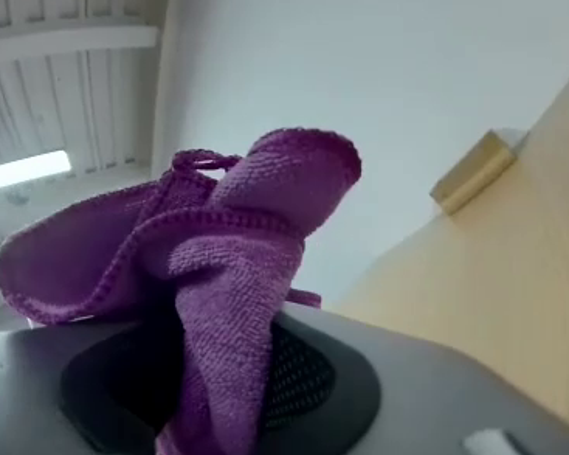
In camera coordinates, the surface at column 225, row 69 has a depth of 1071 millimetres.
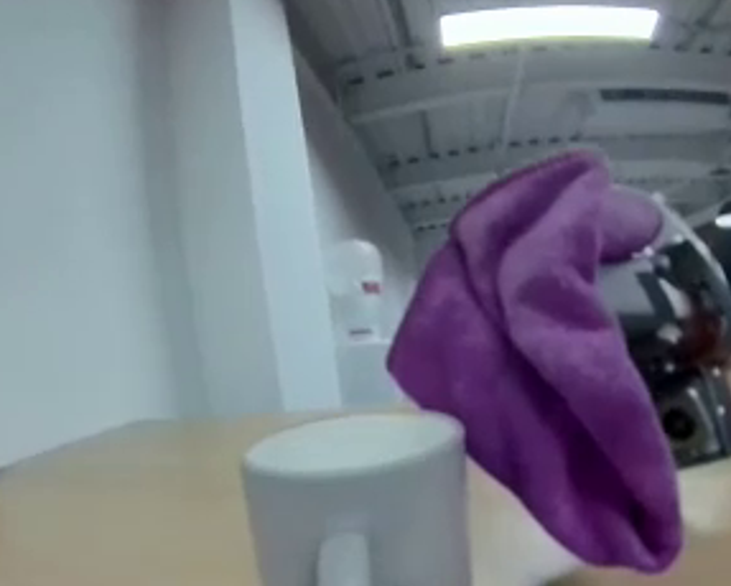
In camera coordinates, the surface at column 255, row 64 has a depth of 1226 millimetres.
